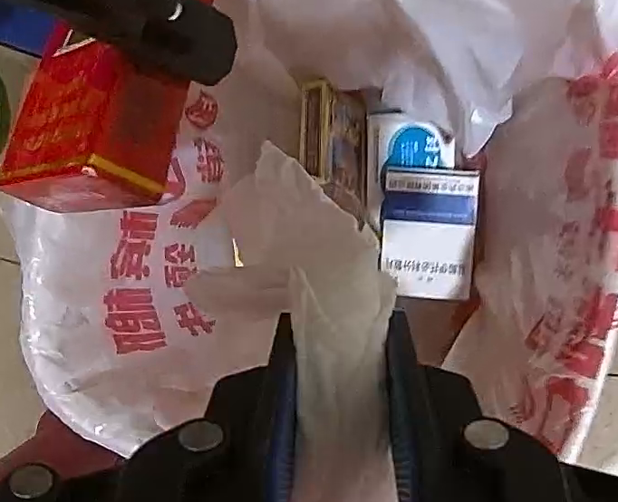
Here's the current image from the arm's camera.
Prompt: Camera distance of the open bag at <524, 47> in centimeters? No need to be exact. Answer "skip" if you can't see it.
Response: 21 cm

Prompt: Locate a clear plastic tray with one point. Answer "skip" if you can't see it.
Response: skip

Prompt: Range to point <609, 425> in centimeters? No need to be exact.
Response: 37 cm

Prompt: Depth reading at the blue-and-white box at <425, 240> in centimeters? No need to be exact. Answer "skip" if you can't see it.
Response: 34 cm

